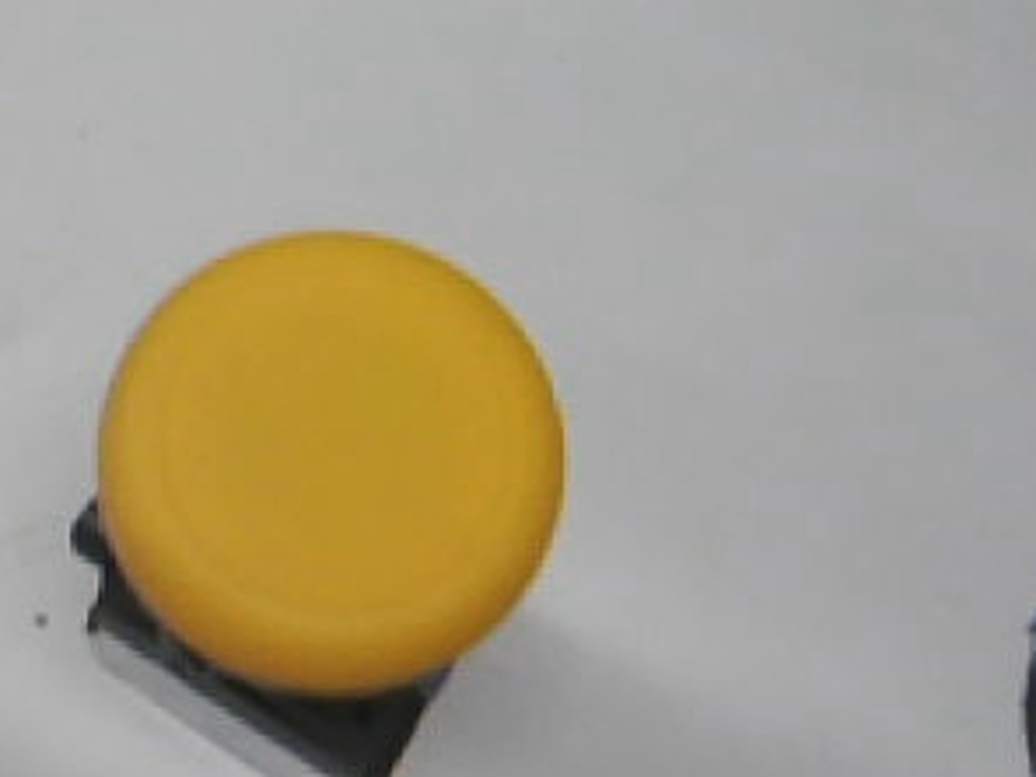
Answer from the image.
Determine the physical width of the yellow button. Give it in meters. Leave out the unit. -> 0.038
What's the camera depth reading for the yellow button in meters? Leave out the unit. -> 0.140
